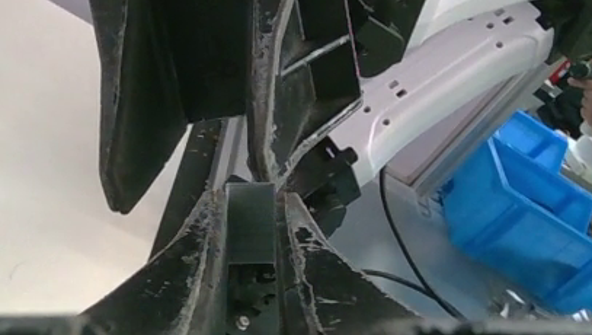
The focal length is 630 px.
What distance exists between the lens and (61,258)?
18.23 inches

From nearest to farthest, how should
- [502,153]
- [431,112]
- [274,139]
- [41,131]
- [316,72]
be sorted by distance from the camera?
[274,139] < [316,72] < [431,112] < [41,131] < [502,153]

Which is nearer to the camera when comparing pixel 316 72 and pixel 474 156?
pixel 316 72

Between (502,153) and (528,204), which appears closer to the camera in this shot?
(528,204)

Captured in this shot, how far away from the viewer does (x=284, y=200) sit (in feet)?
0.45

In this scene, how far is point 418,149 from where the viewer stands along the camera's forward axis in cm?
88.6

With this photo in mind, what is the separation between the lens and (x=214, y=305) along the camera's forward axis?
3.51 inches

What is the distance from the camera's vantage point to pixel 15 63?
58.9 cm

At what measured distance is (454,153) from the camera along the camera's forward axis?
87.5 cm

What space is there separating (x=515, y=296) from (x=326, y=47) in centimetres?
72.6

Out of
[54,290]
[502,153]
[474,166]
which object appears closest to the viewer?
[54,290]

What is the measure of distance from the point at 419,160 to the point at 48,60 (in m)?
0.52

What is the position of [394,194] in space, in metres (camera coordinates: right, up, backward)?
(0.132, -0.035, -0.859)

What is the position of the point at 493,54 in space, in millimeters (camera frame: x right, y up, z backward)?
(155, 89, -497)

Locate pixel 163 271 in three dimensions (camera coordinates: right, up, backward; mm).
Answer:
(-20, -16, -95)

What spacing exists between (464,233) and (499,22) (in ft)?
1.35

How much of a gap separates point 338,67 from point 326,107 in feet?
0.05

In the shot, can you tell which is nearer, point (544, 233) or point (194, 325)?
point (194, 325)

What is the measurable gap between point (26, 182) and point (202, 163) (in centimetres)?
19.4

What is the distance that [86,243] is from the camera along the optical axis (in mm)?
486

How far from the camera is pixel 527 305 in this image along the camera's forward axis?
0.85m

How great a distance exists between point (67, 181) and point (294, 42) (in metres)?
0.38

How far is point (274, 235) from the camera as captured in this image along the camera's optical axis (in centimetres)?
13.4
